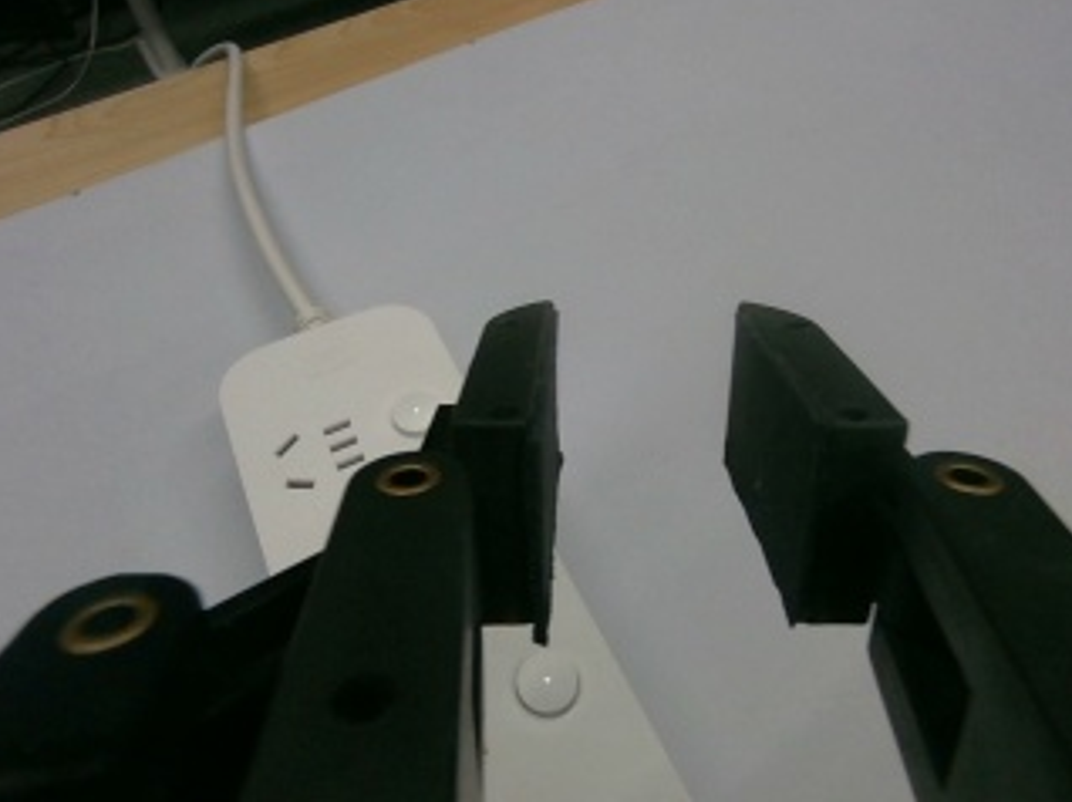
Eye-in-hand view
To fit around the round button, the fingers should spread 1.4 centimeters.
From where the picture was taken, the round button is about 16.4 centimeters away.
In this image, the depth of the strip is roughly 20.4 centimeters.
